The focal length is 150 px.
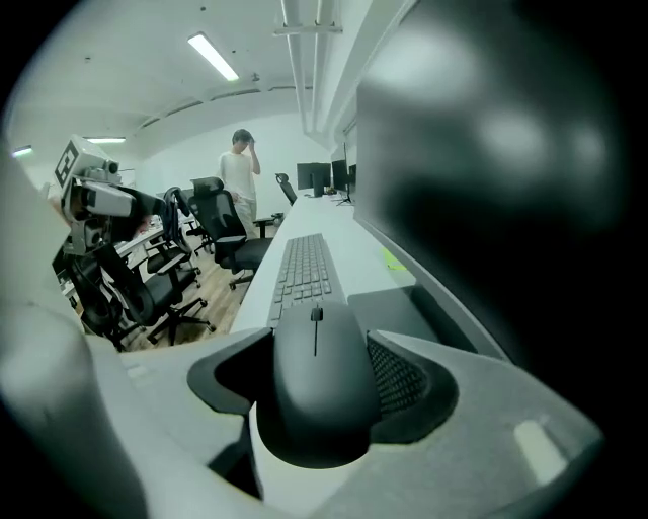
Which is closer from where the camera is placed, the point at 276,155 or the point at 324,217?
the point at 324,217

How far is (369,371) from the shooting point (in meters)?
0.067

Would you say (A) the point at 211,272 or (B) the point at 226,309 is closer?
(B) the point at 226,309

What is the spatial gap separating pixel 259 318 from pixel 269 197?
3544 mm

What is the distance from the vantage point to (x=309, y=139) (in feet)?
9.423

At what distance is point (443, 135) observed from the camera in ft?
0.293

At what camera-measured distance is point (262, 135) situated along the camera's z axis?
271.6cm

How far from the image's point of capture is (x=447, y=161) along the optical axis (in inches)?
3.76

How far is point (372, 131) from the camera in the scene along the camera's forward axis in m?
0.221

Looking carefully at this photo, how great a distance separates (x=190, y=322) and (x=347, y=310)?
1.461 meters

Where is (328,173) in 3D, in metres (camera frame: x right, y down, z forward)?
(0.096, -1.109, 1.952)

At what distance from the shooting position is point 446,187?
0.103 meters

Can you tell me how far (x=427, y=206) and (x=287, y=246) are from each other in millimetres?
442

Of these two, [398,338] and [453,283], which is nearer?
[398,338]

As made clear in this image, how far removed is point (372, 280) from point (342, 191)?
3.481 feet

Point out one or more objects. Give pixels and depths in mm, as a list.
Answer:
- black computer mouse [315, 384]: 57 mm

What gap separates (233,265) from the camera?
3.740ft

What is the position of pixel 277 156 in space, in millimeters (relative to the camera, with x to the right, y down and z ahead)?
(-955, -2153, 2957)
